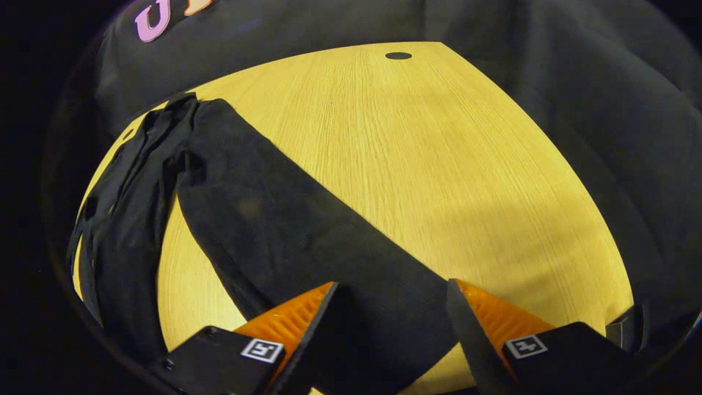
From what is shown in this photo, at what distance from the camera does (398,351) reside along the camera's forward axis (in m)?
0.120

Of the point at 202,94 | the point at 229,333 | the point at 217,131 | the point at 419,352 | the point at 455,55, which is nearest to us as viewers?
the point at 229,333

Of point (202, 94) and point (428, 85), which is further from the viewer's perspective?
point (202, 94)

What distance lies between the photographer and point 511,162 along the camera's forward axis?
0.677 feet

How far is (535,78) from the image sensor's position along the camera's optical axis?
471 mm

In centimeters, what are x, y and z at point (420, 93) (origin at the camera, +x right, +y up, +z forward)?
(9.6, 17.5, 31.4)

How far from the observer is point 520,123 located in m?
0.246

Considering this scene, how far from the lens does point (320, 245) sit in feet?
0.589

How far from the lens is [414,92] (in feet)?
1.042

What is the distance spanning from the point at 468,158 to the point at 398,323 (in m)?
0.183

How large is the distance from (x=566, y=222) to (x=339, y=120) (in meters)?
0.286

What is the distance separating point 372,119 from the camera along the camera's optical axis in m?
0.284

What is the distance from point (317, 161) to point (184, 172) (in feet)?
0.644

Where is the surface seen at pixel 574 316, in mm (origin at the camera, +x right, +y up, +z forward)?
(167, -103, 100)

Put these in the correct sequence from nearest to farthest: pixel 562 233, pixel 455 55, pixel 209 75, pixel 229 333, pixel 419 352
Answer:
1. pixel 229 333
2. pixel 419 352
3. pixel 562 233
4. pixel 455 55
5. pixel 209 75

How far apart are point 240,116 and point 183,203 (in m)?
0.188

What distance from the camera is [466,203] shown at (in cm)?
18.5

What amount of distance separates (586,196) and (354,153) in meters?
0.257

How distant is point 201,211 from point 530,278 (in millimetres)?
311

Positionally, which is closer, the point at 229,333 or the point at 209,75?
the point at 229,333

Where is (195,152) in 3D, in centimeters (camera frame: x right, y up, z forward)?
(-23.5, 7.8, 29.9)

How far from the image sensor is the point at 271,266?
0.173 meters
